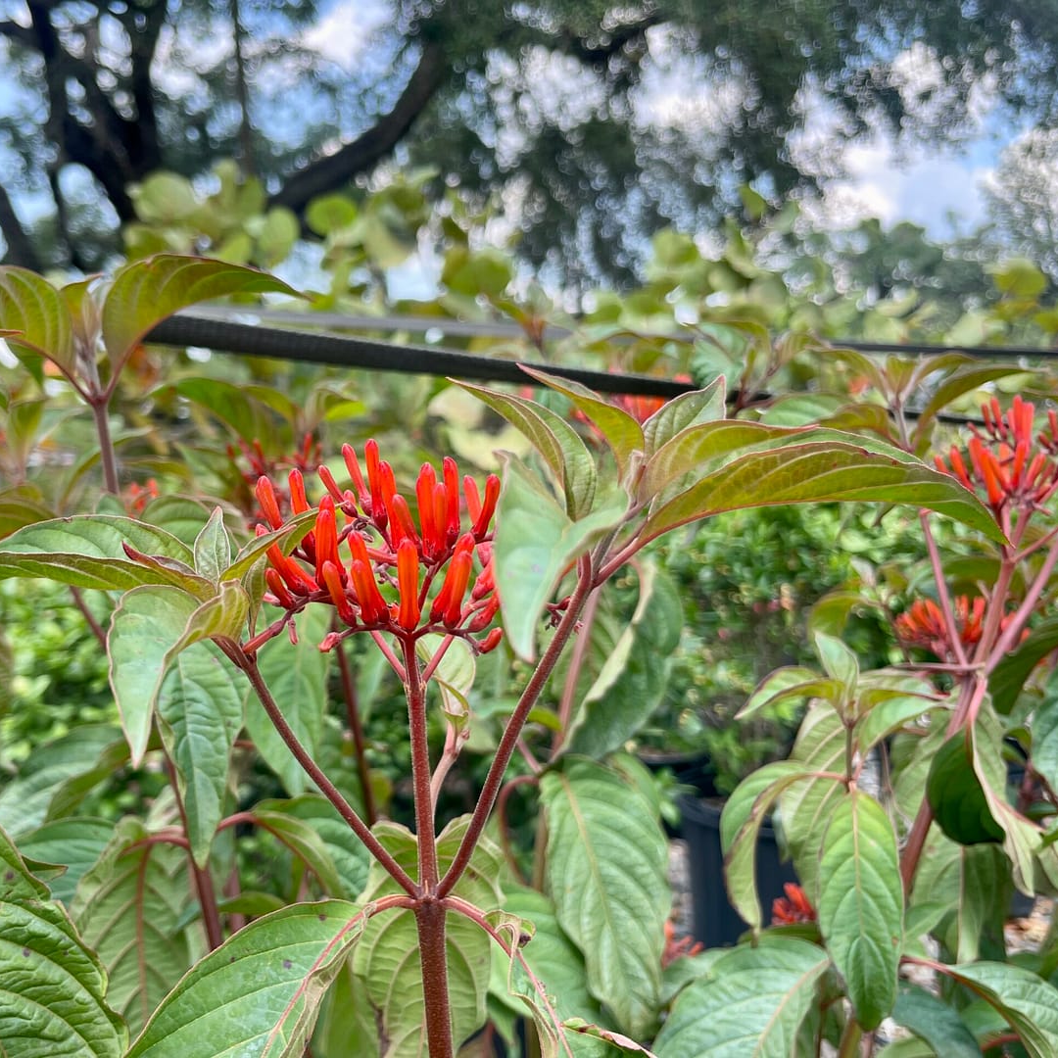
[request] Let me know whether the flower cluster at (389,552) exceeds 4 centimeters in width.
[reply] Yes
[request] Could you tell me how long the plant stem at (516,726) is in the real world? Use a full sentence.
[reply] The maximum extent of the plant stem at (516,726) is roughly 10.5 centimeters.
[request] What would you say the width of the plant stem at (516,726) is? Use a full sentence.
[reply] To grasp the plant stem at (516,726), the gripper must open about 0.4 centimeters.
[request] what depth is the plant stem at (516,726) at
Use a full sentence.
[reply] In camera coordinates, the plant stem at (516,726) has a depth of 34.0 centimeters.
